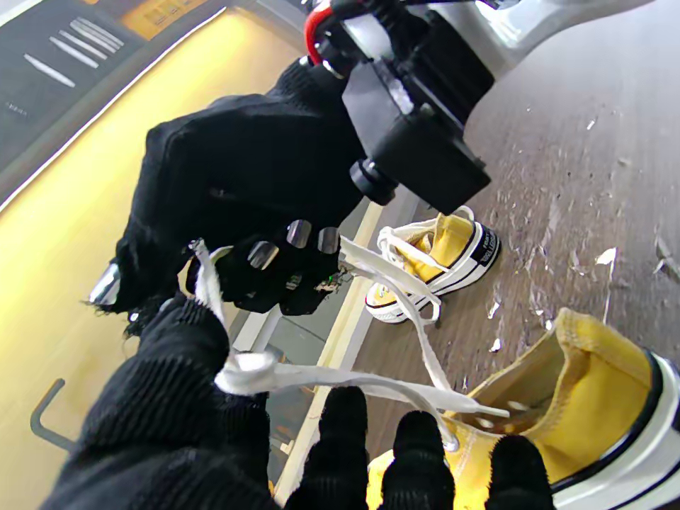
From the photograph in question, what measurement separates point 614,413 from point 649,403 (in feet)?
0.04

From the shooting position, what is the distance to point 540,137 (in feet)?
1.40

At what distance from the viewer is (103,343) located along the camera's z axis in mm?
484

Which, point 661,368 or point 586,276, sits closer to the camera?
point 661,368

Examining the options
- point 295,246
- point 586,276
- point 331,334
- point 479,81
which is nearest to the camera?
point 479,81

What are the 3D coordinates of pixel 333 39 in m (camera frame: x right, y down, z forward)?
(-0.002, -0.072, 0.133)

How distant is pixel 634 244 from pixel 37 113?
0.72m

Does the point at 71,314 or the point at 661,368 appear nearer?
the point at 661,368

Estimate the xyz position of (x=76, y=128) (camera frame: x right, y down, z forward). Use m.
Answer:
(-0.392, -0.187, 0.567)

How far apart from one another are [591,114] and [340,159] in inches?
12.16

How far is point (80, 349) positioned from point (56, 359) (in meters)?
0.03

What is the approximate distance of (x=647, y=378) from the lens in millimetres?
130

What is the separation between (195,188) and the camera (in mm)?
135

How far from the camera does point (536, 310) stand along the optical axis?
10.67 inches

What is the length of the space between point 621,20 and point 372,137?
0.43 meters

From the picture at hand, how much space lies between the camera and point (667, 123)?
263mm

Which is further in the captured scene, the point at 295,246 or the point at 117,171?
the point at 117,171

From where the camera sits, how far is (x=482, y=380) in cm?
27.9

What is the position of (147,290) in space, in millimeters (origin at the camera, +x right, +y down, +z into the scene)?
(-68, 12, 133)

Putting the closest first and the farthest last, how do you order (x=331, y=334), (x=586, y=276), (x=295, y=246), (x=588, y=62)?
(x=295, y=246) < (x=586, y=276) < (x=588, y=62) < (x=331, y=334)

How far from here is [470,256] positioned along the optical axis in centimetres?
36.3

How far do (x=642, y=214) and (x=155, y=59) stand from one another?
2.356ft

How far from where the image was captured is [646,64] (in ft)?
1.05
